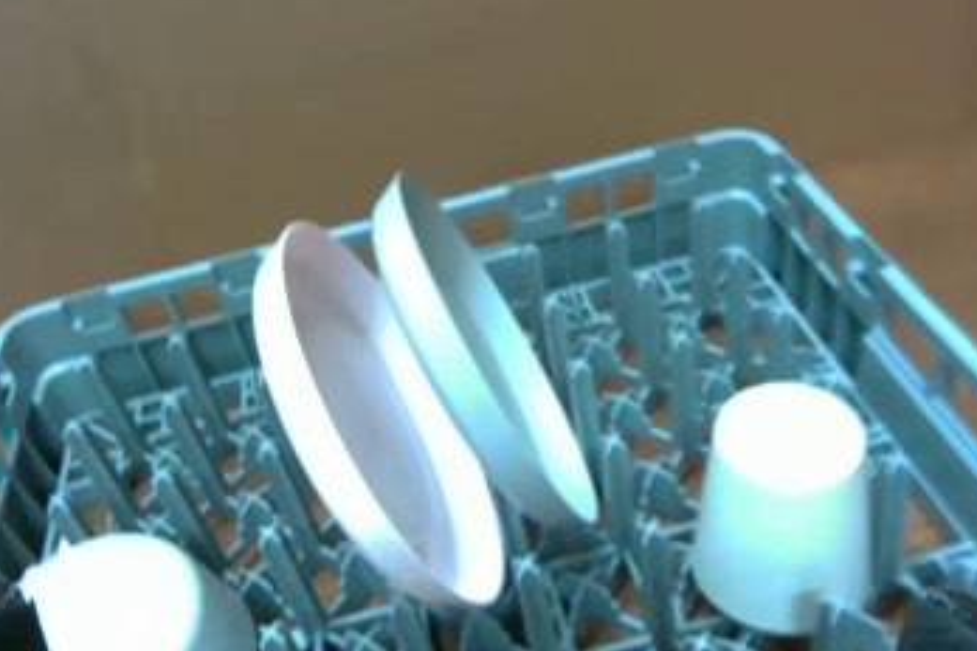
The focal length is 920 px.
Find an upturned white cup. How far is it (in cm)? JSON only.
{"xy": [786, 500], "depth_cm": 34.7}
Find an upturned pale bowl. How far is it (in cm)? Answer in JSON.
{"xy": [139, 641], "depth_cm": 36.3}
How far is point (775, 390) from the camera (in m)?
0.38
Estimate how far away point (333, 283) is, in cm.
43.6
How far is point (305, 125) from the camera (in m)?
0.63
